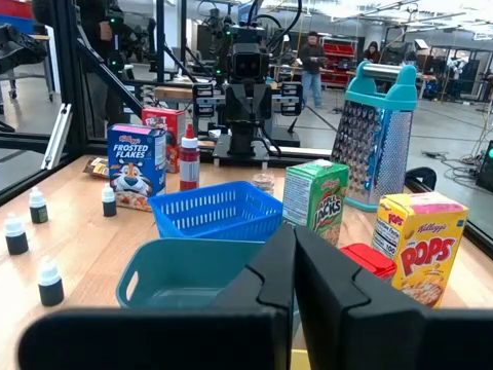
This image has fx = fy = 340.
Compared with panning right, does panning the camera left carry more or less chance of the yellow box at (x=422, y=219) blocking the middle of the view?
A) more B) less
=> B
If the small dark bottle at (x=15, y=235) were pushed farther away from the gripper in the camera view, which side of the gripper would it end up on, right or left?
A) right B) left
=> B
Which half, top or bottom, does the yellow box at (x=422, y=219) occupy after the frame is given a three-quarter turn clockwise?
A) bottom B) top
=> B
